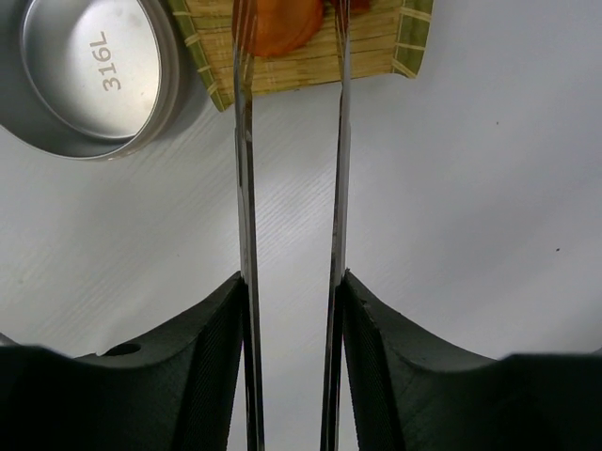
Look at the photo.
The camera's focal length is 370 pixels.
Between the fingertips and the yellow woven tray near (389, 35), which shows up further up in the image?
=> the yellow woven tray near (389, 35)
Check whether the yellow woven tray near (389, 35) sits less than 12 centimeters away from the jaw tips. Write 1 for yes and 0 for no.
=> 0
